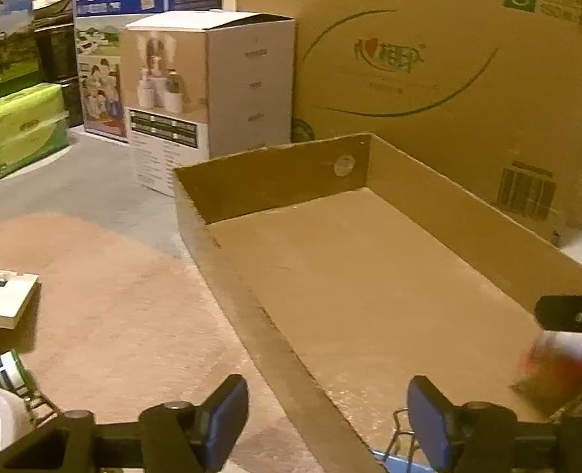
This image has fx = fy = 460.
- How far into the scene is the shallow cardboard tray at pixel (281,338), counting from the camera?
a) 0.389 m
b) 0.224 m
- b) 0.224 m
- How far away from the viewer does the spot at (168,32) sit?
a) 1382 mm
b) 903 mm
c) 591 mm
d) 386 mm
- d) 386 mm
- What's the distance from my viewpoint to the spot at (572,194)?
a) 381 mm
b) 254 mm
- a) 381 mm
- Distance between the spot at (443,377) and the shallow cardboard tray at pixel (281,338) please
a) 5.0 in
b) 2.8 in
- a) 5.0 in
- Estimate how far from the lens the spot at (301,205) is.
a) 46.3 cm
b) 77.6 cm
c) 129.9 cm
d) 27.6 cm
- a) 46.3 cm
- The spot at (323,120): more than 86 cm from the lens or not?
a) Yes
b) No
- b) No
